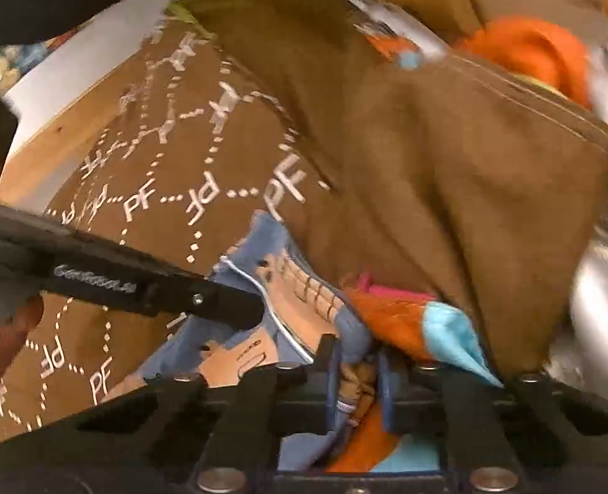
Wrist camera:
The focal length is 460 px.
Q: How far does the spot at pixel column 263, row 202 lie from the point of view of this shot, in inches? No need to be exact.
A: 10 inches
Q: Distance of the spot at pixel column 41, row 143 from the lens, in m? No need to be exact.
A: 0.53 metres
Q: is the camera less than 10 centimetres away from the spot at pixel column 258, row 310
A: No
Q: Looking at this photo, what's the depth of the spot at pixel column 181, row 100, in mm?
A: 355 millimetres
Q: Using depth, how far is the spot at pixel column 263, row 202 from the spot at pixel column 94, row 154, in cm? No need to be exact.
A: 36 centimetres
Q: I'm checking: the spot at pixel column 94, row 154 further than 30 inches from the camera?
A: No
